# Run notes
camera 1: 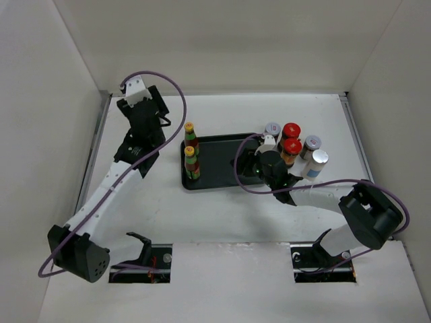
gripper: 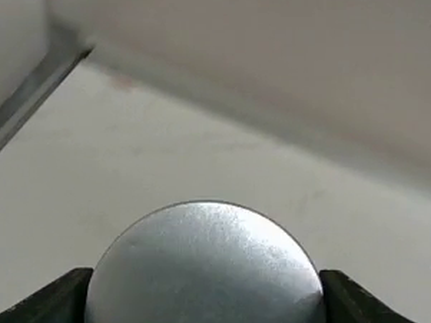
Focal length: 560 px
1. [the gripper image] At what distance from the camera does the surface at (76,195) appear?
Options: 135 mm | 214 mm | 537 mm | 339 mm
537 mm
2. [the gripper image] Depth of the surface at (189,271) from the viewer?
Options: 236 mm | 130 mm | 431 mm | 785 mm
130 mm
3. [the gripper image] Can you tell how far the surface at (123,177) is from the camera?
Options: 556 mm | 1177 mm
556 mm
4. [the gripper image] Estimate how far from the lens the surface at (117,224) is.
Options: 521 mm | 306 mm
521 mm
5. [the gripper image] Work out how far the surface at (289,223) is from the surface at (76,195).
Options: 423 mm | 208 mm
208 mm
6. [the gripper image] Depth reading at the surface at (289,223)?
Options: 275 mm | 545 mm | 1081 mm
545 mm
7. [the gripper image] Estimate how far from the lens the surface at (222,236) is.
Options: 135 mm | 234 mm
135 mm
